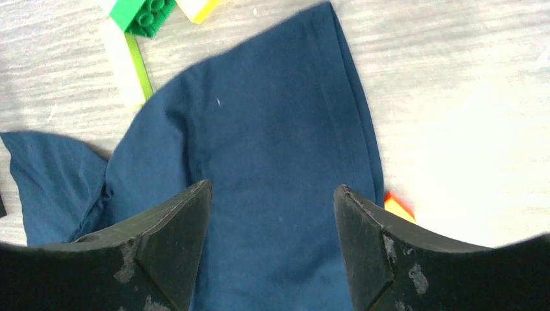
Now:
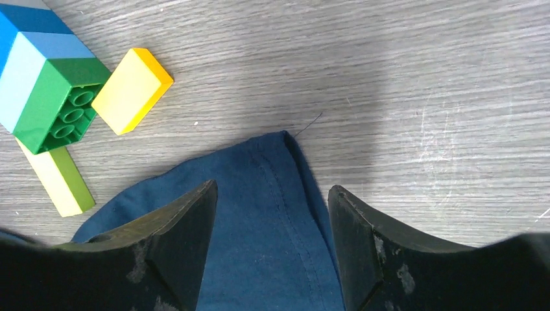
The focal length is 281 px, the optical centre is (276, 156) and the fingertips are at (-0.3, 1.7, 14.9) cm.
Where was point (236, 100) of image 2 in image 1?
out of view
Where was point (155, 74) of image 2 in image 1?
out of view
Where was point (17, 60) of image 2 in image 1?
out of view
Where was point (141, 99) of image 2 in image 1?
out of view
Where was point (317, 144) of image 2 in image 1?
[356, 17]
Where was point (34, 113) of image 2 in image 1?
[127, 1]
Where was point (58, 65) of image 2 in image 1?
out of view
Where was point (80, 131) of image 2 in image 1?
[158, 24]
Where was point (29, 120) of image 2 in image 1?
[124, 2]
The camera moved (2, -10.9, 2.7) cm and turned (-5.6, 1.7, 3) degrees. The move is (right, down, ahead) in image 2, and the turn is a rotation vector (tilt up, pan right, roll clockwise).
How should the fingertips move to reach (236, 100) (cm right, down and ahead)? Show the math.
Match in image 1: out of view, so can't triangulate
Depth by eye: about 15.9 cm
Right of the camera = (x - centre x) * depth / focal length = (236 - 276) * 15.9 / 281 = -2.3 cm
Down from the camera = (y - centre y) * depth / focal length = (100 - 156) * 15.9 / 281 = -3.2 cm
From the fingertips = (right, down, depth) - fingertips = (-2.3, -3.2, 15.9) - (-0.3, 1.7, 14.9) = (-2.0, -4.9, 1.0) cm
Between the fingers? no
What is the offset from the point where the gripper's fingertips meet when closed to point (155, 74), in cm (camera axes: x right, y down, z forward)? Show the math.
Match in image 1: out of view, so can't triangulate
Depth by eye: about 15.6 cm
Right of the camera = (x - centre x) * depth / focal length = (155 - 276) * 15.6 / 281 = -6.7 cm
Down from the camera = (y - centre y) * depth / focal length = (74 - 156) * 15.6 / 281 = -4.6 cm
From the fingertips = (right, down, depth) - fingertips = (-6.7, -4.6, 15.6) - (-0.3, 1.7, 14.9) = (-6.4, -6.3, 0.7) cm
Between the fingers? no
